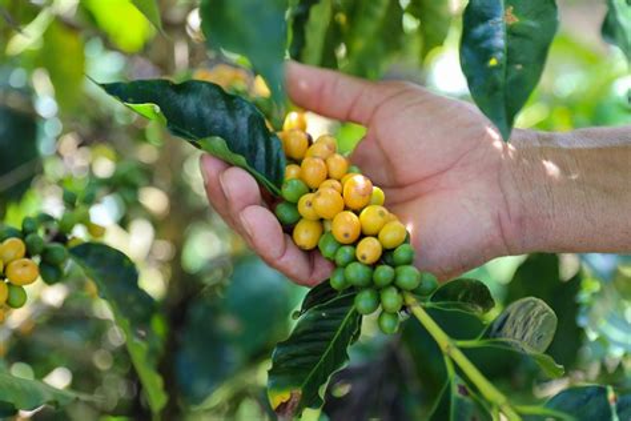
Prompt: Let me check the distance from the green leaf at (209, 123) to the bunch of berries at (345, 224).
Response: 8.2 cm

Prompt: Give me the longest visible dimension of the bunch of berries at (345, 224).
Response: 11.0 cm

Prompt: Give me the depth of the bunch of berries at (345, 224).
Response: 62.3 cm

